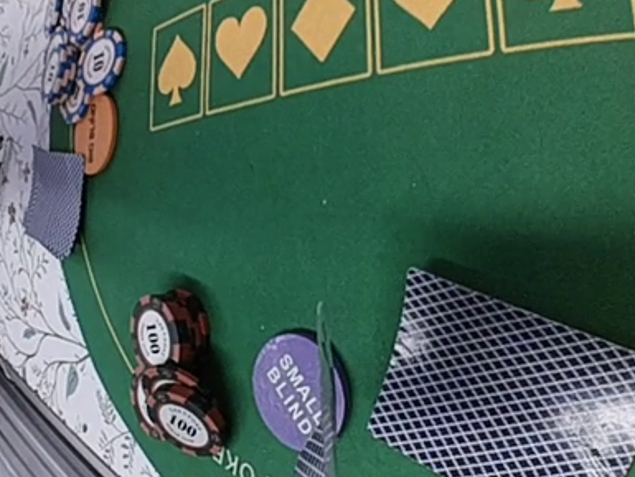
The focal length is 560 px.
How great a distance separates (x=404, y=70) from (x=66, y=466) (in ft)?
1.202

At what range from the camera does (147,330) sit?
248mm

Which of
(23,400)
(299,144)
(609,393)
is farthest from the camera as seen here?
(23,400)

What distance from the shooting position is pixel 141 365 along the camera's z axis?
0.254 m

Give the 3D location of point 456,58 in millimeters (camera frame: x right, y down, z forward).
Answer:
(43, -57, 167)

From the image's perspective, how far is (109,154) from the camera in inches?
11.63

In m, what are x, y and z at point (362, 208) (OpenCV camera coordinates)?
(0.015, -0.010, 0.191)

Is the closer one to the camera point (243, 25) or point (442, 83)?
point (442, 83)

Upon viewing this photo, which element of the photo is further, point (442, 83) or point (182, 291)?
point (182, 291)

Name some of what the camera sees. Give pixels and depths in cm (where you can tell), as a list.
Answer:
- orange button [96,136]: 30.3 cm
- single card [322,443]

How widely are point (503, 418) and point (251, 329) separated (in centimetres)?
11.0

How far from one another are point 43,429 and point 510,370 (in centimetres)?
38.4

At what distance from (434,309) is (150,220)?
0.526ft

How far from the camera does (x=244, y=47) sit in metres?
0.228

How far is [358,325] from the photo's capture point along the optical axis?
7.58 inches

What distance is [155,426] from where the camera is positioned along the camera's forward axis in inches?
9.67

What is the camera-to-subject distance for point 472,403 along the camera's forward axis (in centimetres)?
16.4

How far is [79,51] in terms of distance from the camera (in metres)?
0.316
